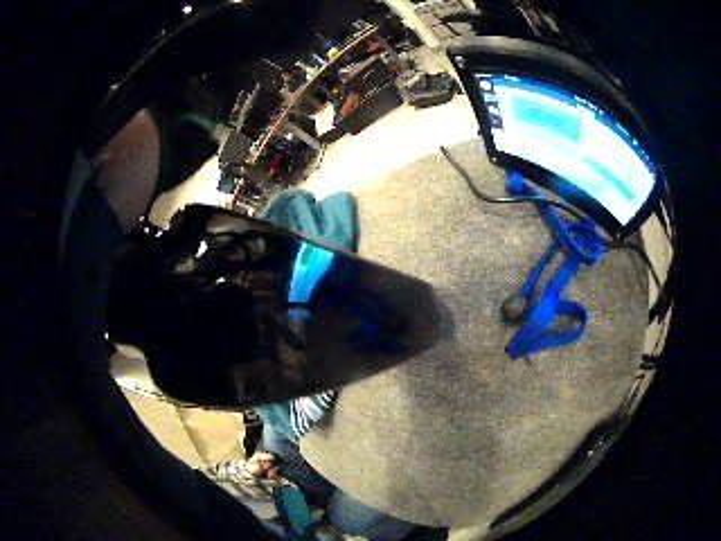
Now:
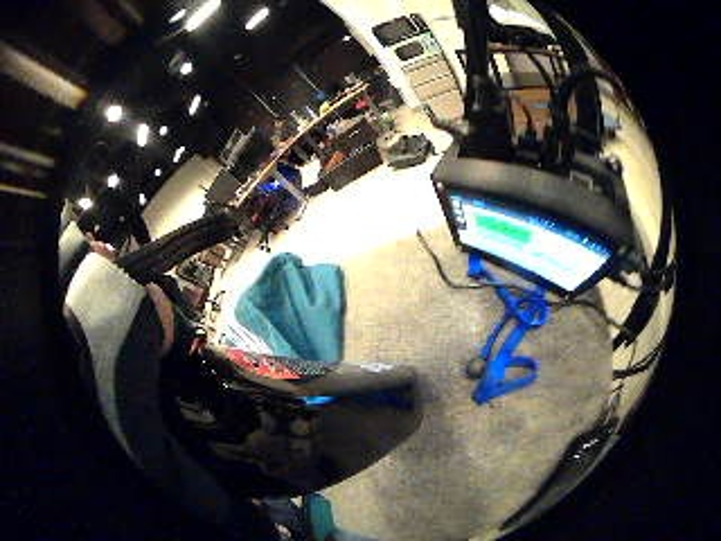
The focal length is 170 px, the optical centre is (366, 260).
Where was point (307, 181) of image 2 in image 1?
[323, 129]
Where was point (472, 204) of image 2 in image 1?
[505, 81]
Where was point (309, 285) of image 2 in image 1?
[319, 216]
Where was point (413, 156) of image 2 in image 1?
[436, 94]
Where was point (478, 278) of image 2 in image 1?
[519, 194]
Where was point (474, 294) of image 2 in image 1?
[514, 213]
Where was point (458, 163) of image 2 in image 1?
[478, 38]
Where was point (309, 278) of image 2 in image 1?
[320, 209]
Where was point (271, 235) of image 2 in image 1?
[290, 187]
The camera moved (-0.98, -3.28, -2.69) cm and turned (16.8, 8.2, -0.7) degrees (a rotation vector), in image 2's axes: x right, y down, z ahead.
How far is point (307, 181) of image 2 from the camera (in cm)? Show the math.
In image 1: (323, 129)
Lens distortion: too large to triangulate
Depth ≈ 179.5 cm
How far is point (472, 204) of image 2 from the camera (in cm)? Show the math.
In image 1: (505, 81)
Lens distortion: too large to triangulate
Depth ≈ 9.5 cm
